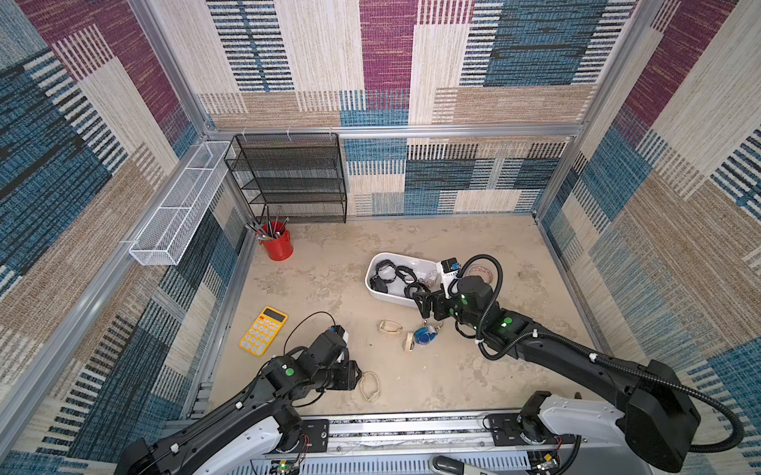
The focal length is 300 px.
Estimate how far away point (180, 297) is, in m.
0.837
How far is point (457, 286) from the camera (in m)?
0.642
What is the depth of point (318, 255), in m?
1.124
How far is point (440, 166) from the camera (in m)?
1.097
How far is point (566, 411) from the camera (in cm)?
60.1
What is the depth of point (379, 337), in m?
0.911
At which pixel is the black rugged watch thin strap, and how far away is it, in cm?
(386, 270), 106.8 cm
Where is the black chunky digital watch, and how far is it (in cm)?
(377, 284), 96.2 cm
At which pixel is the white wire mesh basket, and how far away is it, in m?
(209, 165), 0.916 m
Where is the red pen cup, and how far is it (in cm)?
(280, 248), 110.3 cm
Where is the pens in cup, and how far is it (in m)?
(267, 232), 1.067 m
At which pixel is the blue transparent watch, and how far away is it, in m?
(423, 335), 0.854 m
